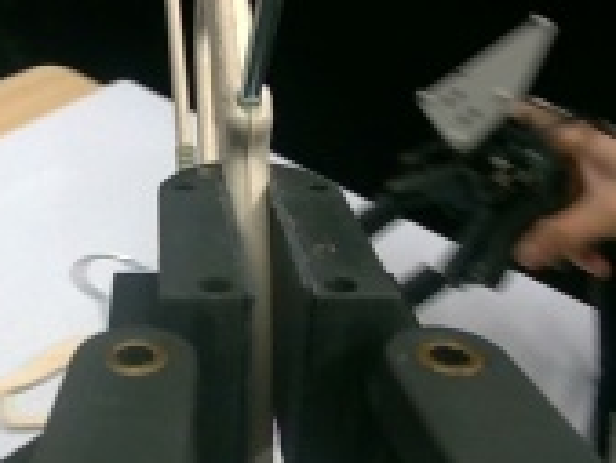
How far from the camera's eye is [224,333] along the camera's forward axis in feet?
0.263

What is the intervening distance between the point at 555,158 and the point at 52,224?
34.9 cm

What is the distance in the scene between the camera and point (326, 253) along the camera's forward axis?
0.291 feet

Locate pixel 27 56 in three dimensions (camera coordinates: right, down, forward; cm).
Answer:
(-58.0, -36.2, 155.5)

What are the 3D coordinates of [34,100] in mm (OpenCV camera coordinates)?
(-269, -129, 744)

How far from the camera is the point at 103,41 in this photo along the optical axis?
142.5 cm

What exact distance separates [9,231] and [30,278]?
53mm

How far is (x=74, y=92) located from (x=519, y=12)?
57.5 centimetres

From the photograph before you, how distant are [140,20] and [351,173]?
480 millimetres

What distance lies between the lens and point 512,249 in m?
0.490

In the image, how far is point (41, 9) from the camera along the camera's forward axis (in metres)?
1.475

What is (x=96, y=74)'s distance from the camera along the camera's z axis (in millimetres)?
1463

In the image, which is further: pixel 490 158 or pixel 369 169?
pixel 369 169

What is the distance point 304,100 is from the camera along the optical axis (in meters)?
1.199

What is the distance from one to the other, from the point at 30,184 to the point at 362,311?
57.9 centimetres

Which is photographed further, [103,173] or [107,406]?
[103,173]

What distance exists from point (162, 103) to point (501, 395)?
2.400 ft

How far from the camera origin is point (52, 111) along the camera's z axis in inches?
29.04

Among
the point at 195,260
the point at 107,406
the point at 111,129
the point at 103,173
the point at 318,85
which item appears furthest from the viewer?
the point at 318,85

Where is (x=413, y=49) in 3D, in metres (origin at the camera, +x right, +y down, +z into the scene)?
(0.140, -0.250, 1.100)

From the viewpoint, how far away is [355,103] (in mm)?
1167

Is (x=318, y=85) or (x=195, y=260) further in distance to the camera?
(x=318, y=85)

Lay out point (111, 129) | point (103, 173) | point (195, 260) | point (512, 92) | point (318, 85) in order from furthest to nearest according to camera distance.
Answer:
point (318, 85) → point (111, 129) → point (103, 173) → point (512, 92) → point (195, 260)
